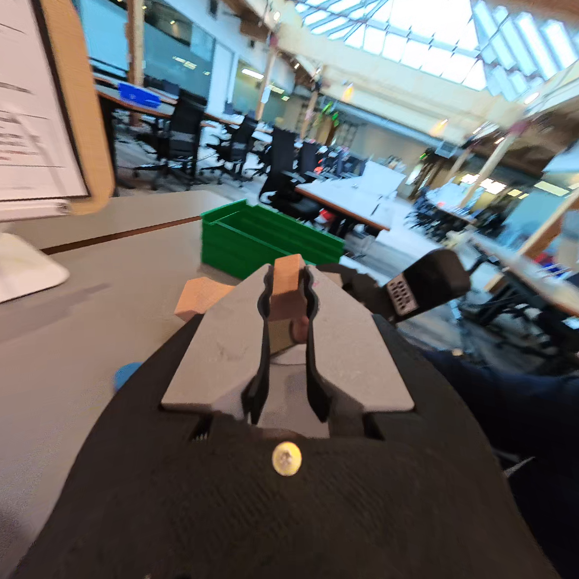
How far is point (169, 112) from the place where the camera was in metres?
2.489

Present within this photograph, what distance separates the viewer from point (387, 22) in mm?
4792

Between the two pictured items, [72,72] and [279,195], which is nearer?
[72,72]

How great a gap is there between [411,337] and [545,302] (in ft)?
2.998

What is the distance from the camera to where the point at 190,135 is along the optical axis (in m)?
2.776

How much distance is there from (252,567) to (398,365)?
0.188ft

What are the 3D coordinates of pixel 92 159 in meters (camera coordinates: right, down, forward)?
(-0.250, -0.164, 0.308)

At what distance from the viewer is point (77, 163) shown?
29.4cm

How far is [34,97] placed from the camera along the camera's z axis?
0.816 feet

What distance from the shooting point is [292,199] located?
2.297m

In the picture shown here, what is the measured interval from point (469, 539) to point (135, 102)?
129.76 inches

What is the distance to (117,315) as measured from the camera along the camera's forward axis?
13.23 inches

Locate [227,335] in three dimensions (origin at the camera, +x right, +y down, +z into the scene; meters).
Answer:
(-0.022, 0.016, 0.085)

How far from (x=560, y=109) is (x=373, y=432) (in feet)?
24.792

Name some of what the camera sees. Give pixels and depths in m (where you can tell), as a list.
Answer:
- wooden arch block [200, 297]: 0.164 m
- green bin [269, 244]

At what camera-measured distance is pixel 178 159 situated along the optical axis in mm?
2854

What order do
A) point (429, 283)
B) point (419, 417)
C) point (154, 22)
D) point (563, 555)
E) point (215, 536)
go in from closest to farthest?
point (215, 536), point (419, 417), point (429, 283), point (563, 555), point (154, 22)

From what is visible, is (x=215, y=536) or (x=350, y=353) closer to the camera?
(x=215, y=536)
